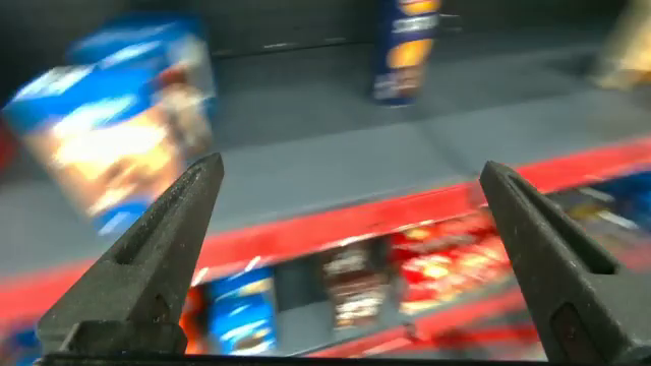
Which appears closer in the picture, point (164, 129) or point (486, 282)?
point (164, 129)

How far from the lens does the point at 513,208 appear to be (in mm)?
105

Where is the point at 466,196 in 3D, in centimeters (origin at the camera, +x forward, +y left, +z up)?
(38.6, -16.1, -1.3)

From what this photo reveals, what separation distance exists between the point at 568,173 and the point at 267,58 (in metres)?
0.46

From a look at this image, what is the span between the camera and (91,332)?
0.06 meters

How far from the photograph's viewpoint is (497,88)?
1.700ft

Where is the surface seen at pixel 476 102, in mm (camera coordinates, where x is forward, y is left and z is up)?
(494, -221, 123)

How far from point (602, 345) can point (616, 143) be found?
50.1cm

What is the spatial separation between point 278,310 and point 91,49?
20.10 inches

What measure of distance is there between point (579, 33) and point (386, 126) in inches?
21.23

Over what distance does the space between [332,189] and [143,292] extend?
292 millimetres

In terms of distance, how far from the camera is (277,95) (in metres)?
0.50

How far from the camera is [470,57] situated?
58.3 cm

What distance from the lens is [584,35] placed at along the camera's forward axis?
26.45 inches

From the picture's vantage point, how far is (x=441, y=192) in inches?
14.67

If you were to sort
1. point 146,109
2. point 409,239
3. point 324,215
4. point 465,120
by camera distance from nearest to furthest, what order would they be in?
point 146,109, point 324,215, point 465,120, point 409,239

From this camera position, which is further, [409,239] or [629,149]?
[409,239]

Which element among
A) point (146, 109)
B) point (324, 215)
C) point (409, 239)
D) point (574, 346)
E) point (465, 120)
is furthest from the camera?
point (409, 239)

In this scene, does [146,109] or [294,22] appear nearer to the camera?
[146,109]

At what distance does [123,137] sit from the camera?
0.859 ft

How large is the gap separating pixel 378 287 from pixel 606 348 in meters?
0.51

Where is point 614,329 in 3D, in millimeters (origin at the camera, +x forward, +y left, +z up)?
(66, -57, -29)

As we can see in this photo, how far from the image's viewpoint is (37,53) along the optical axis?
42.3cm
